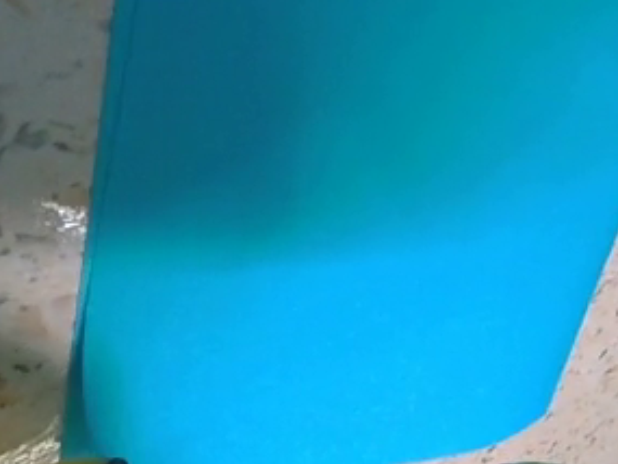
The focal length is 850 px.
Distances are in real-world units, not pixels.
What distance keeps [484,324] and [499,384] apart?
2.0 cm

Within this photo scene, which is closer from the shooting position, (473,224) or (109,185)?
(109,185)

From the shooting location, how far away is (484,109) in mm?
108

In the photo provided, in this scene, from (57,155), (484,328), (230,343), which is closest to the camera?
(57,155)

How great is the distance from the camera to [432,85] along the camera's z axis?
100 millimetres

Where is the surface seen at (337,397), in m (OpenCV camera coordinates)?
(0.004, 0.024, 0.125)

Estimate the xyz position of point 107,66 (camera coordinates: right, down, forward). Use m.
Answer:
(-0.018, -0.015, 0.075)

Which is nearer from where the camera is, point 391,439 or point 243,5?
point 243,5

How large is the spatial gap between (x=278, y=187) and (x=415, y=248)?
0.03 metres

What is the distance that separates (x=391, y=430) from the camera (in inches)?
5.48

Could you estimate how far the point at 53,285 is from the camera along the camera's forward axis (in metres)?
0.09

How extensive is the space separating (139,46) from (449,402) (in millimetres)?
92

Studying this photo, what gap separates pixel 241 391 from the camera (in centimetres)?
11.1

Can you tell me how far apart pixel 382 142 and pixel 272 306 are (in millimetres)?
25

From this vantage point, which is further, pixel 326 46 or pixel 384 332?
pixel 384 332

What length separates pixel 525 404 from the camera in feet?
0.54

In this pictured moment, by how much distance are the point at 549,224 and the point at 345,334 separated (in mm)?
39

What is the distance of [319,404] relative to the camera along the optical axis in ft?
0.40

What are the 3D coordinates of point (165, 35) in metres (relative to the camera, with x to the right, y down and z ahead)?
(-0.013, -0.018, 0.076)

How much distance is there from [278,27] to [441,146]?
33 mm

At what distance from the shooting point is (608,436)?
8.05 inches

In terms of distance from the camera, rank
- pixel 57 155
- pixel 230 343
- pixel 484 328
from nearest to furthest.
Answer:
pixel 57 155 → pixel 230 343 → pixel 484 328

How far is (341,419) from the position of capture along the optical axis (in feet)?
0.42
